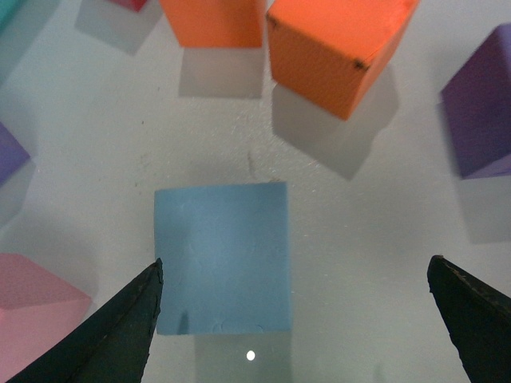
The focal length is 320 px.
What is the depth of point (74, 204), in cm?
21.6
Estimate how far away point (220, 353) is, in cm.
18.4
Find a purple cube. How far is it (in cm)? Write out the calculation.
Pixel: (476, 96)
Edges: (476, 50), (476, 177)
Apparent size = 177 - 50 = 127 px
True size ≈ 7.0 cm
Distance = focal length × true size / apparent size = 320 × 7.0 / 127 = 17.6 cm
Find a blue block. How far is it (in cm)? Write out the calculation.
Pixel: (222, 237)
Edges: (220, 186), (224, 332)
Apparent size = √((224 - 220)² + (332 - 186)²) = 146 px
True size ≈ 6.0 cm
Distance = focal length × true size / apparent size = 320 × 6.0 / 146 = 13.2 cm
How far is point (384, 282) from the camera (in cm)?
18.5
